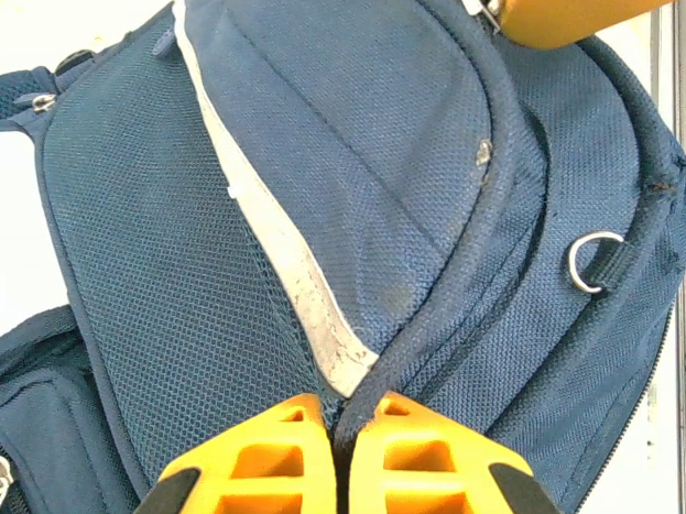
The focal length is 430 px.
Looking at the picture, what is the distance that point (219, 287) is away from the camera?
0.388 feet

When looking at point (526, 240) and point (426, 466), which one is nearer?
point (426, 466)

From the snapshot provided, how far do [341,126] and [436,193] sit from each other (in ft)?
0.09

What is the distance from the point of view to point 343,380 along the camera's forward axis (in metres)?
0.08

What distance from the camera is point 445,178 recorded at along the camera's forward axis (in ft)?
0.28

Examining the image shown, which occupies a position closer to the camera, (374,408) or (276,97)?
(374,408)

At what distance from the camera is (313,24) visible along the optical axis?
0.11m

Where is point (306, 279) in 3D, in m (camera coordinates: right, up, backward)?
(-0.007, -0.004, -0.088)

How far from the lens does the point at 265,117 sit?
0.346 feet

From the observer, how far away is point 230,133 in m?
0.11

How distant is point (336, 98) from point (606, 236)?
2.81 inches

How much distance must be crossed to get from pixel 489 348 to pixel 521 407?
0.01 meters

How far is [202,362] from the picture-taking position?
0.370 feet

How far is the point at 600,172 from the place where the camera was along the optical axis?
106mm

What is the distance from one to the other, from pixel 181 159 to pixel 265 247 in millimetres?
61

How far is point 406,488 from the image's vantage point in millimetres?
58

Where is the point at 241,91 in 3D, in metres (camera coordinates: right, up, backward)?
(-0.026, 0.043, -0.111)

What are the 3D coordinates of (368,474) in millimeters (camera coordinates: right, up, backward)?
(4, -31, -60)

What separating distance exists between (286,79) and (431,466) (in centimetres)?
9.1

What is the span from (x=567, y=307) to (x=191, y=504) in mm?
88
